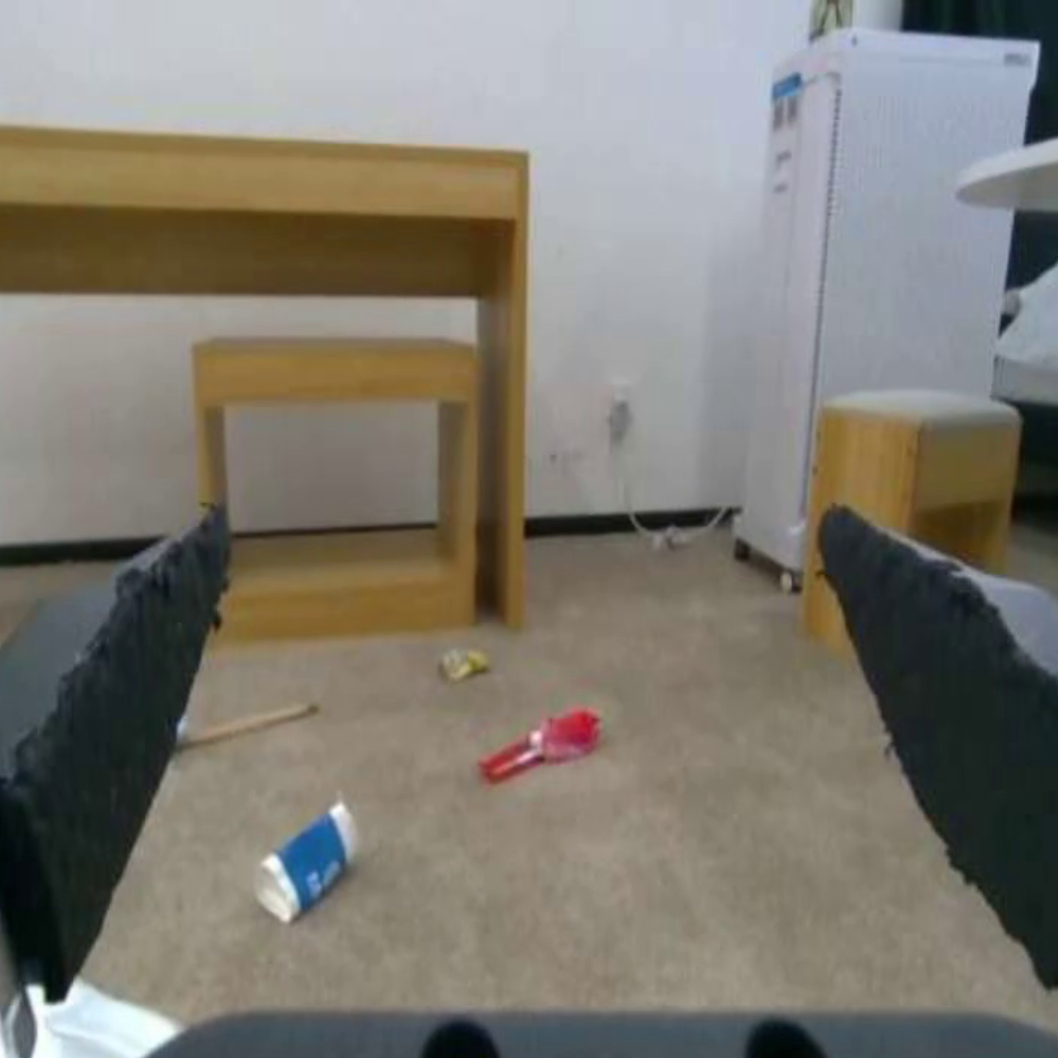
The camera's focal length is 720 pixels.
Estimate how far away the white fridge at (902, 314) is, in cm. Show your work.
Physical size ≈ 59.2 cm
Edge pixels: (761, 302), (997, 322)
Size in the image = sqrt((997 - 761)^2 + (322 - 302)^2) = 237 px
Distance = focal length * physical size / size in the image = 720 * 59.2 / 237 = 179.8 cm
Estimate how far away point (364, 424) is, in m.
2.143
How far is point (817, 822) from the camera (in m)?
1.056
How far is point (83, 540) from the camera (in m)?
2.040
